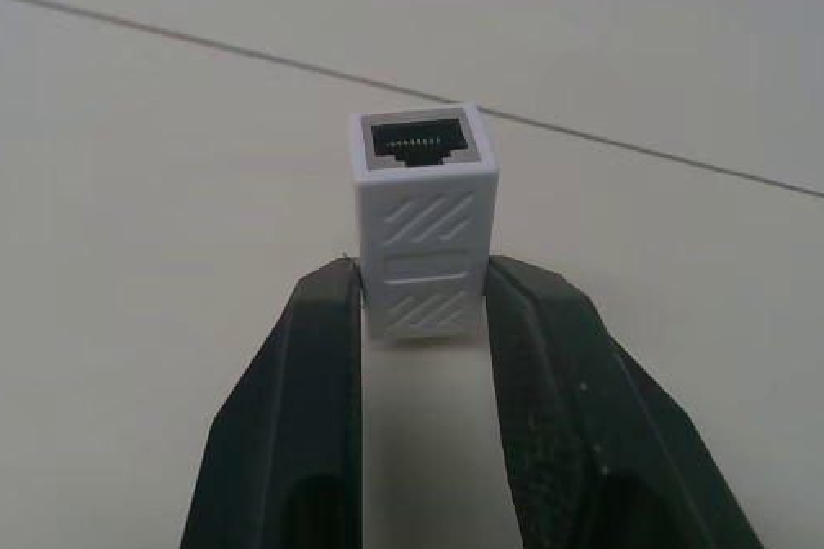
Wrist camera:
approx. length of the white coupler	3.7 cm.
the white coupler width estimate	1.9 cm.
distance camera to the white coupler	9.2 cm.
